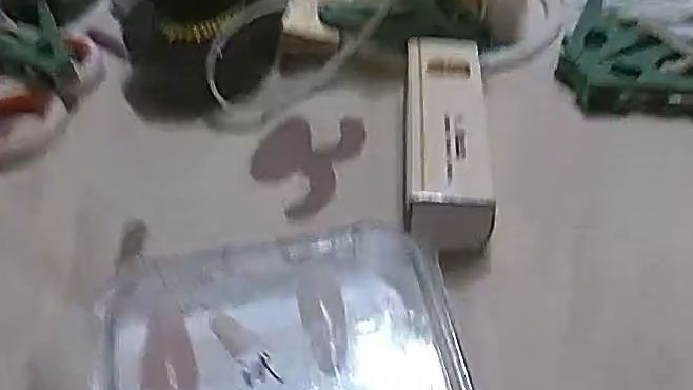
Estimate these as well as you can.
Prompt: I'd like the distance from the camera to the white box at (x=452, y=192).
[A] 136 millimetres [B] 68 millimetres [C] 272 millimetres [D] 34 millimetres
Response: A

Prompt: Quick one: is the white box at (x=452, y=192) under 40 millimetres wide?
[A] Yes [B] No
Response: A

